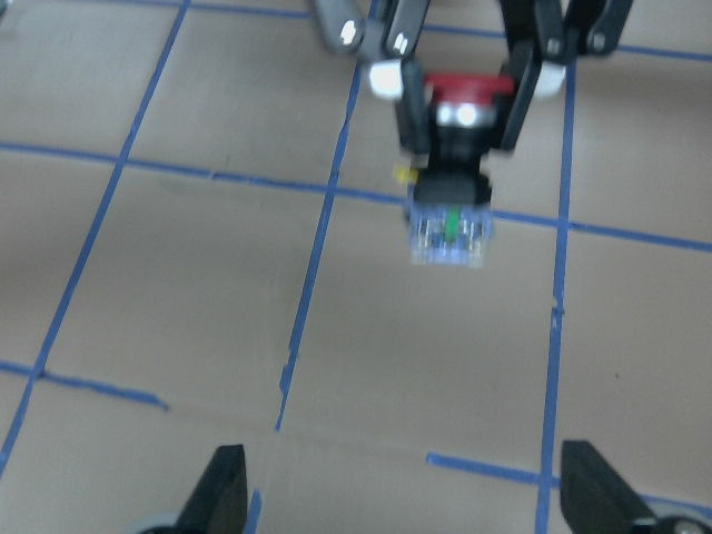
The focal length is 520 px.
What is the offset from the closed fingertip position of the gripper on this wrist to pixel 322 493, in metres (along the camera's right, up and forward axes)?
(-0.044, -0.136, 0.284)

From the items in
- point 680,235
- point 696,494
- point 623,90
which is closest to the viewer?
point 696,494

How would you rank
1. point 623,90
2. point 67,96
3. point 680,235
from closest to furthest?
point 680,235
point 623,90
point 67,96

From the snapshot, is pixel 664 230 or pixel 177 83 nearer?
pixel 664 230

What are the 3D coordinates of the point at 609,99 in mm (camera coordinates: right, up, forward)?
(277, 188, 572)

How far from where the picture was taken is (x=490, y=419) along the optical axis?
459 mm

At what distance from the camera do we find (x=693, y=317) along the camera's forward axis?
18.99 inches

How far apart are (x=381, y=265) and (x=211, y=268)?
0.172 m

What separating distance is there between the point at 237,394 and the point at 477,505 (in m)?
0.232

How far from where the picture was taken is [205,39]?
2.076 ft

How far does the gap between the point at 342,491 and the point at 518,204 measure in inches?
12.86

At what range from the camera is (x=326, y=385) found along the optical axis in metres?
0.477

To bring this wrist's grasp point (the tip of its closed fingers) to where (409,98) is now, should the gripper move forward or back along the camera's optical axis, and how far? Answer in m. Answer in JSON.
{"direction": "forward", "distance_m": 0.124}

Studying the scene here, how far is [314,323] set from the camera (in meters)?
0.498

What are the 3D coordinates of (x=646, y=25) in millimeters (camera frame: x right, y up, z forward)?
(340, 288, 607)

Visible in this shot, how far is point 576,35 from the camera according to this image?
0.292m

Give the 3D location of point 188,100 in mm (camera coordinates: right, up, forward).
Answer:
(-199, 196, 601)

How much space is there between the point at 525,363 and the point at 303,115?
0.357m

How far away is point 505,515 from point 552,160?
352 millimetres

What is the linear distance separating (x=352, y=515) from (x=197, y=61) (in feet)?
1.736

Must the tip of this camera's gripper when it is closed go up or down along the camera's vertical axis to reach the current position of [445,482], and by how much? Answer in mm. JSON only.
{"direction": "down", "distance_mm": 125}

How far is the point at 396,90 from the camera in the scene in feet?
0.935

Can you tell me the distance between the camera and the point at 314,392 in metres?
0.475

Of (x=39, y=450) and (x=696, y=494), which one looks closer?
(x=696, y=494)

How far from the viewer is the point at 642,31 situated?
1.978 ft

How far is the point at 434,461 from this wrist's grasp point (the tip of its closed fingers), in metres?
0.313
